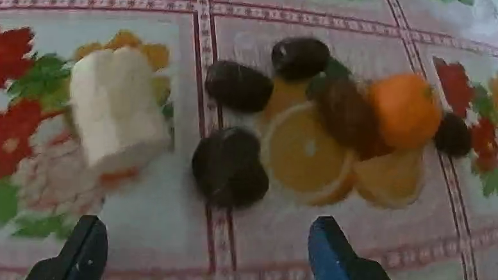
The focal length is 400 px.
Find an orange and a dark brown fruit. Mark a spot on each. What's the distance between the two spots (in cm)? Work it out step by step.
Orange: at (409, 113), depth ≈ 14.8 cm
Dark brown fruit: at (299, 58), depth ≈ 16.2 cm
Gap in the image plane ≈ 5.0 cm
Depth gap = 16.2 − 14.8 = 1.4 cm
Distance = √(gap in the image plane² + depth gap²) = √(5.0² + 1.4²) = 5.2 cm
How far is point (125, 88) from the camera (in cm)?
12.4
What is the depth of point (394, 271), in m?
0.140
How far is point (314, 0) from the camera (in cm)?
19.9
